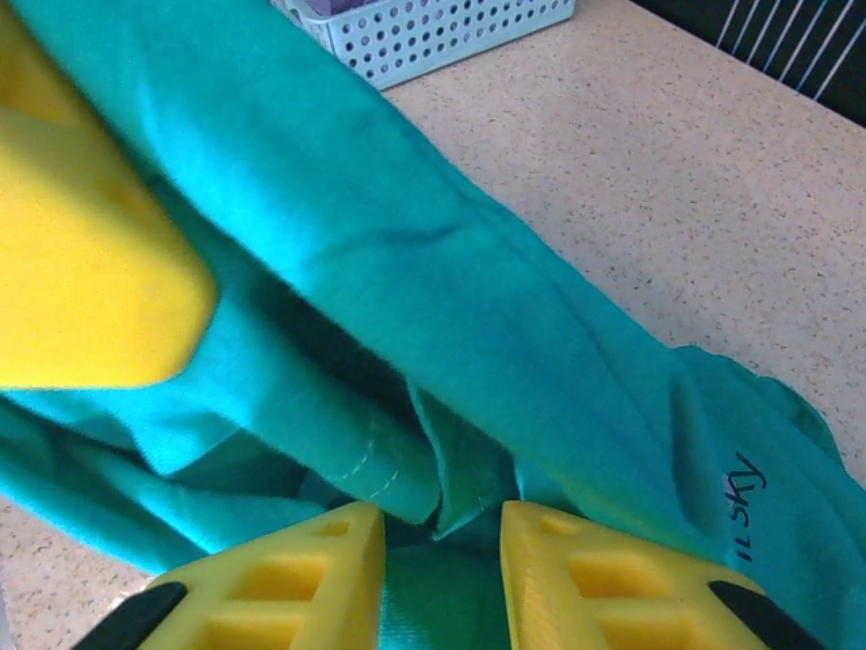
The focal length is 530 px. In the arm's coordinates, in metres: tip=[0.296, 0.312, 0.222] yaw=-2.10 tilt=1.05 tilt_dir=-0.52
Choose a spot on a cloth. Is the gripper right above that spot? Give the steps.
Cloth: at (401, 355)
Where the gripper would land: (442, 527)
Gap right in the image ≈ -0.004 m
Gap up in the image ≈ 0.011 m
Image right, in the arm's axes = (cos(yaw), sin(yaw)) = (cos(-2.10), sin(-2.10)) = (-0.505, -0.863)
Image up, in the arm's axes = (-sin(yaw), cos(yaw)) = (0.863, -0.505)
Move = gap right * image right + gap up * image up = -0.004 * (-0.505, -0.863) + 0.011 * (0.863, -0.505) = (0.012, -0.002) m
Target = tip + move = (0.296, 0.312) + (0.012, -0.002) = (0.308, 0.310) m
Length of the move = sqrt(0.012^2 + (-0.002)^2) = 0.012 m
Lined up (within 0.02 m)? 0.012 < 0.02, so yes
